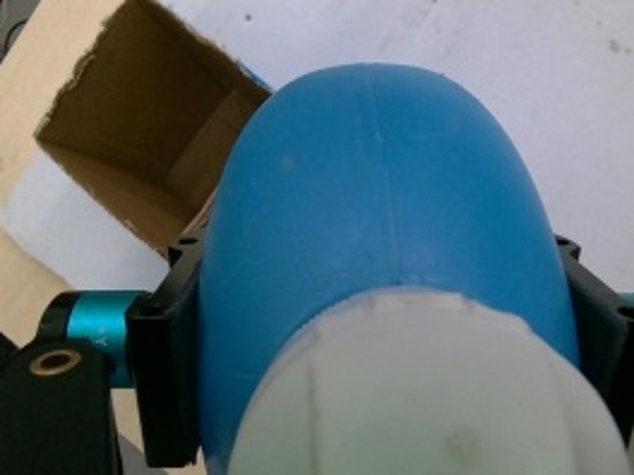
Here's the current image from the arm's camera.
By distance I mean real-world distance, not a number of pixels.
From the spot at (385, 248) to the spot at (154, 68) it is 297 mm.
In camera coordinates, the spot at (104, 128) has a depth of 331 mm.
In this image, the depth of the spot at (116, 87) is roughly 317 mm.
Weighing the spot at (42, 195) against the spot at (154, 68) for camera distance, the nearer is the spot at (154, 68).
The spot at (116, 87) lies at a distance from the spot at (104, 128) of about 29 mm.
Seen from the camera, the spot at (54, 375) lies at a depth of 69 mm.
